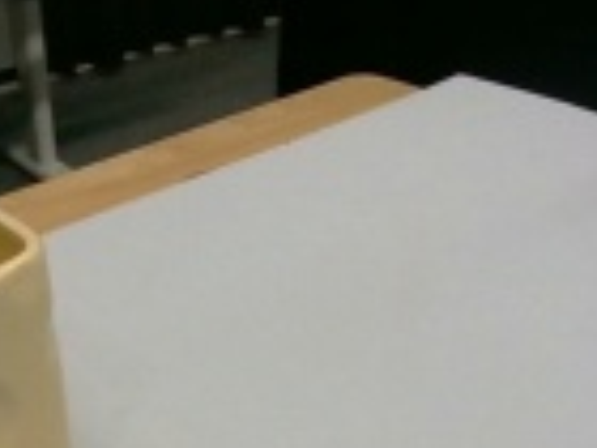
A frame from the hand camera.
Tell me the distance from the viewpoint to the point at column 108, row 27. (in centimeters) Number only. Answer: 255.8
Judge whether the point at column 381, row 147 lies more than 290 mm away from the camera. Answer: yes
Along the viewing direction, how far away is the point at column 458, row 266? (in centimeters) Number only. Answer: 49.9
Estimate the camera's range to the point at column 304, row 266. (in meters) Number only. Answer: 0.492
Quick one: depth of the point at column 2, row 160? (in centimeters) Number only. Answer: 210.0
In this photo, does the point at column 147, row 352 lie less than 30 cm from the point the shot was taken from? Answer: no
